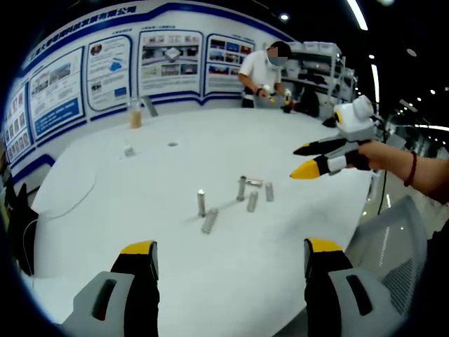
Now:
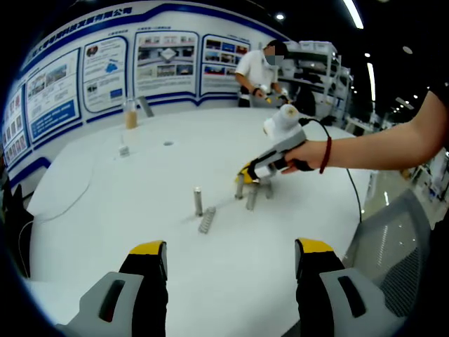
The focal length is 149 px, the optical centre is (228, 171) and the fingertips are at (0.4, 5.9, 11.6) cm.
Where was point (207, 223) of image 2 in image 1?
[210, 224]
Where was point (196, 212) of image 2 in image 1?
[198, 213]
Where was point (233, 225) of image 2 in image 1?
[235, 225]
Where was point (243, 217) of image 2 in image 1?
[244, 219]
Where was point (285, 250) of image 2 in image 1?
[285, 251]
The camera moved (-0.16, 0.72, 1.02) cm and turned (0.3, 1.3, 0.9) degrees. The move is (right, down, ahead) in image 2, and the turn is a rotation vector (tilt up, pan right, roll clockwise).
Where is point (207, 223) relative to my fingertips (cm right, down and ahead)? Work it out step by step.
Match in image 1: (210, 224)
Lens distortion: small
Without the rotation = (210, 224) rotated by (-0.3, -1.3, -0.9) degrees = (207, 225)
Disparity in y = 225 − 223 = 2 px, too small to triangulate
Depth by eye ≈ 24.4 cm
Right of the camera ≈ -3.5 cm
Down from the camera ≈ 8.9 cm
From the fingertips = (right, down, depth) − fingertips = (-3.5, 8.9, 24.4) − (0.4, 5.9, 11.6) = (-3.9, 3.0, 12.8) cm
Between the fingers? no
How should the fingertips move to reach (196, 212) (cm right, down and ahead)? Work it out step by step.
Match in image 1: (198, 213)
Lens distortion: small
Without the rotation = (198, 213) rotated by (-0.3, -1.3, -0.9) degrees = (195, 215)
Disparity in y = 215 − 212 = 3 px, too small to triangulate
Depth by eye ≈ 25.6 cm
Right of the camera ≈ -5.8 cm
Down from the camera ≈ 7.2 cm
From the fingertips = (right, down, depth) − fingertips = (-5.8, 7.2, 25.6) − (0.4, 5.9, 11.6) = (-6.2, 1.3, 14.0) cm
Between the fingers? no
